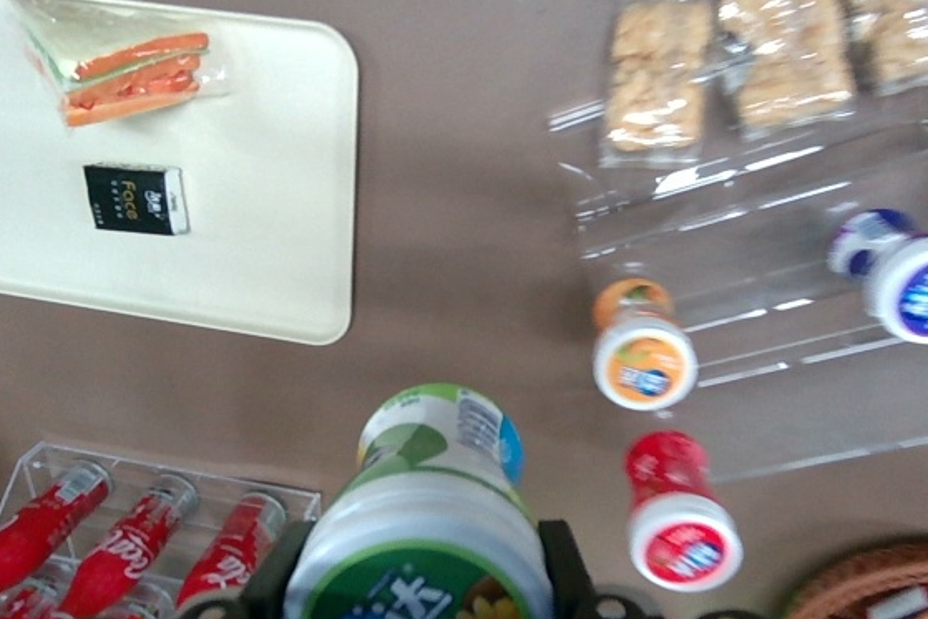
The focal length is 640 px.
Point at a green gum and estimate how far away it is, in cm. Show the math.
Pixel: (425, 581)
Edge pixels: (301, 552), (543, 552)
Apparent span = 543 - 301 = 242 px
True span: about 4.8 cm
Distance from the camera = focal length * true span / apparent span = 640 * 4.8 / 242 = 12.7 cm
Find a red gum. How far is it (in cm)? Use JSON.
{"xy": [678, 515], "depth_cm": 33.3}
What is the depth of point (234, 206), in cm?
54.2
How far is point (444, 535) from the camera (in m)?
0.121
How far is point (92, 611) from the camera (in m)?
0.541
